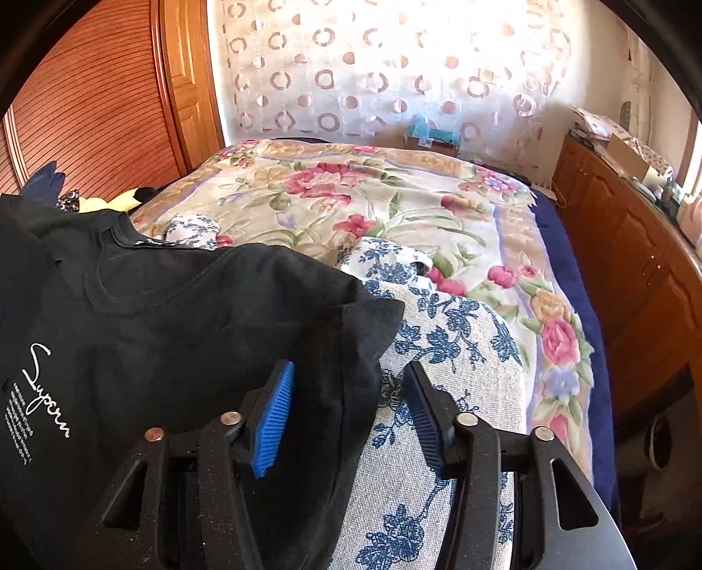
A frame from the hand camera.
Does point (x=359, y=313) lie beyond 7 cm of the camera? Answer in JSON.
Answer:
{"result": true}
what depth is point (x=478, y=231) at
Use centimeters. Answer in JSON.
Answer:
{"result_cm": 65.5}
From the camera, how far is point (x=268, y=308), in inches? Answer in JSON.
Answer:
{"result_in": 5.8}
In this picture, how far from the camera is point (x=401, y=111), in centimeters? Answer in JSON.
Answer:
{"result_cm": 134.7}
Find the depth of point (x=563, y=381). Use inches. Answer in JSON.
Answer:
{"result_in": 14.8}
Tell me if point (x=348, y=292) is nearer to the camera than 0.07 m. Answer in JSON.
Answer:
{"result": false}
